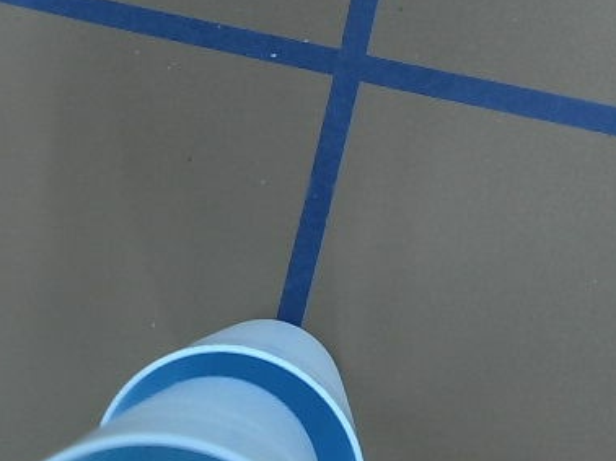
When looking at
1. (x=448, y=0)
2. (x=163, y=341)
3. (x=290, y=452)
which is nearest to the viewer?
(x=290, y=452)

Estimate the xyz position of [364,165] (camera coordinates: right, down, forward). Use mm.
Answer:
(21, -24, 279)

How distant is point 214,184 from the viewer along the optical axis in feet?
0.937

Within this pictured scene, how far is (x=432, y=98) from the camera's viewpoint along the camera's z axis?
27.5 cm

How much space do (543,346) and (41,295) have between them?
19.2 cm

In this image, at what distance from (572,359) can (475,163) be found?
79 mm

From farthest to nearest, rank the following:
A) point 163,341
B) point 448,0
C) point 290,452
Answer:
point 163,341
point 448,0
point 290,452

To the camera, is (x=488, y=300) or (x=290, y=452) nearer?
(x=290, y=452)

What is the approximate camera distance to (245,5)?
27.8cm

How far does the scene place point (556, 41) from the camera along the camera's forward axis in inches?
10.58

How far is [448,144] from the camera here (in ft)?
0.904

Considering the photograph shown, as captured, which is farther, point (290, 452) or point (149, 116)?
point (149, 116)

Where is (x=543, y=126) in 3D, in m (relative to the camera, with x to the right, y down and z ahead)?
(0.084, -0.038, 0.272)

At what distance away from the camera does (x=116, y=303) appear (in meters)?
0.294

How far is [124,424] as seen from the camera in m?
0.169

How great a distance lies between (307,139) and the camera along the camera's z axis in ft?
0.920

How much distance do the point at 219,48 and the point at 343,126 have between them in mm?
56

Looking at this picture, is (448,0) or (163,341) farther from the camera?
(163,341)

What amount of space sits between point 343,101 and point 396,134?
23 mm

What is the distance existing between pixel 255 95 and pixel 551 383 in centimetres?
15.1

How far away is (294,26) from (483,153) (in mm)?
84

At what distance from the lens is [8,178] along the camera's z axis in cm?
29.4

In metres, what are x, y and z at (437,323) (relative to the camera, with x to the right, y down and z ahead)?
(0.048, 0.034, 0.282)
